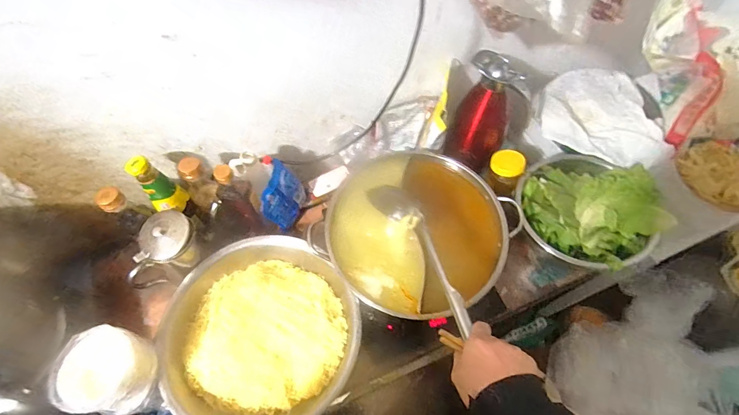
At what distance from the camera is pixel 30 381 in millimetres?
608

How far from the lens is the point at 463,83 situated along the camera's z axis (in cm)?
83.7

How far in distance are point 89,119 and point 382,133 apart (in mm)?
573

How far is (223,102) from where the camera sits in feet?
2.188

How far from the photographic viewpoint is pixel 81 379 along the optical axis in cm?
53.6

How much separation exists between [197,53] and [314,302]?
0.484 m

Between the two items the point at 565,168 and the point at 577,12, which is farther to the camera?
the point at 565,168

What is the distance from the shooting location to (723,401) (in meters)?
1.014

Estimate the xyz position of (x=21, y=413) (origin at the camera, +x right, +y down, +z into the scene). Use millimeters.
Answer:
(-573, 340, 590)

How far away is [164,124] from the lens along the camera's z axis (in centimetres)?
64.5

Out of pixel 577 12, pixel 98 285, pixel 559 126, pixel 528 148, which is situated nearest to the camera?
pixel 577 12

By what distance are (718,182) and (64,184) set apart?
3.998 ft

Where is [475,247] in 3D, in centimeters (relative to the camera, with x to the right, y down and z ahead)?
(22.7, 8.6, 76.7)

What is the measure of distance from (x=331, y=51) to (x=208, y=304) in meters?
0.547

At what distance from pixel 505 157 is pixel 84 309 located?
912mm

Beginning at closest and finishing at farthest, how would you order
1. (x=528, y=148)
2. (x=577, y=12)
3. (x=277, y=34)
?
(x=577, y=12)
(x=277, y=34)
(x=528, y=148)

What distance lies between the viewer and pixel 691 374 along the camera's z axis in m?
1.059

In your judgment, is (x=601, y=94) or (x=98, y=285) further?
(x=601, y=94)

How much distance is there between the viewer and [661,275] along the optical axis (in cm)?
109.0

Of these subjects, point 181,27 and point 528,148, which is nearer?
point 181,27

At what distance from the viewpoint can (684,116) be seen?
870 mm

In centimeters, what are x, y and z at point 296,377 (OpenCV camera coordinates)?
(-13.2, 30.8, 64.7)

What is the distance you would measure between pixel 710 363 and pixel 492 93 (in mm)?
1055
